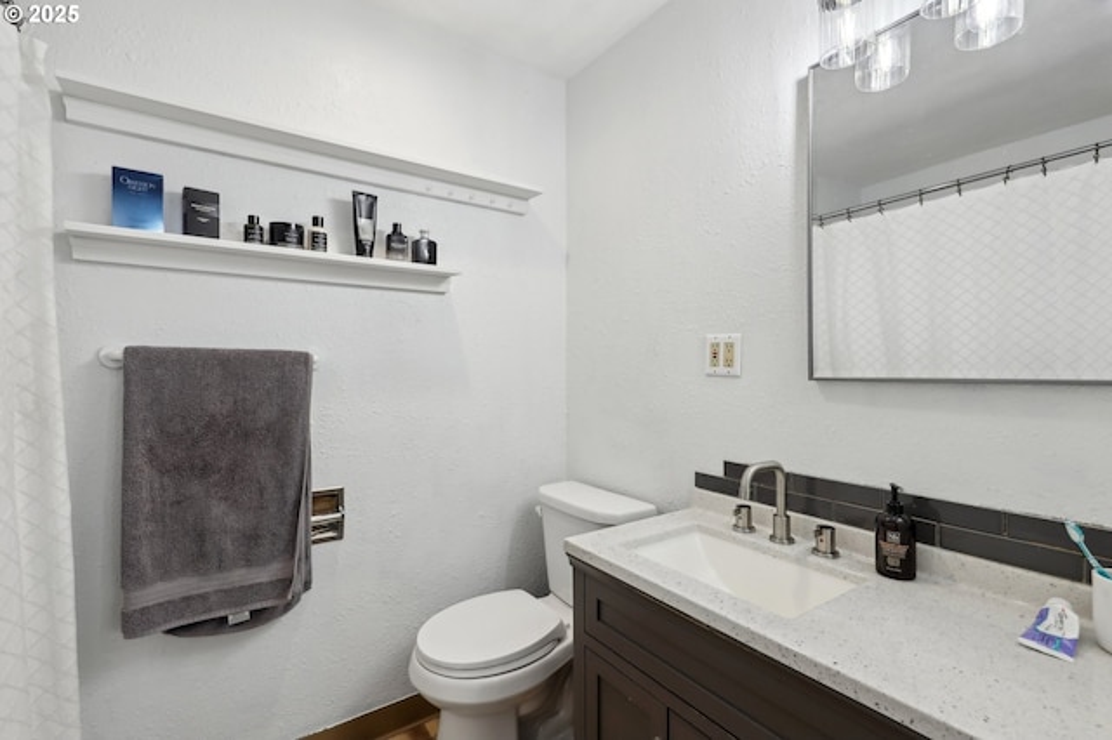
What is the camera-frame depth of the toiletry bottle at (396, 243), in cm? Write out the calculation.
Opposite edges: (397, 222), (397, 260)
Physical span across the line of sight ≈ 12.4 cm
Apparent span = 260 - 222 = 38 px
Focal length ≈ 500 px
Depth = focal length × physical span / apparent span = 500 × 12.4 / 38 = 163.2 cm
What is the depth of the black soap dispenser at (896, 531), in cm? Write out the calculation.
Opposite edges: (894, 483), (896, 580)
Physical span across the line of sight ≈ 19.8 cm
Apparent span = √((896 - 894)² + (580 - 483)²) = 97 px
Depth = focal length × physical span / apparent span = 500 × 19.8 / 97 = 102.1 cm
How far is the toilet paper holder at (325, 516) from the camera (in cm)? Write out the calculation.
Opposite edges: (325, 488), (327, 542)
Physical span across the line of sight ≈ 17.3 cm
Apparent span = √((327 - 325)² + (542 - 488)²) = 54 px
Depth = focal length × physical span / apparent span = 500 × 17.3 / 54 = 160.2 cm
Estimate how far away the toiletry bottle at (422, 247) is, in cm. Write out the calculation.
Opposite edges: (424, 229), (424, 264)
Physical span across the line of sight ≈ 11.8 cm
Apparent span = 264 - 229 = 35 px
Depth = focal length × physical span / apparent span = 500 × 11.8 / 35 = 168.6 cm
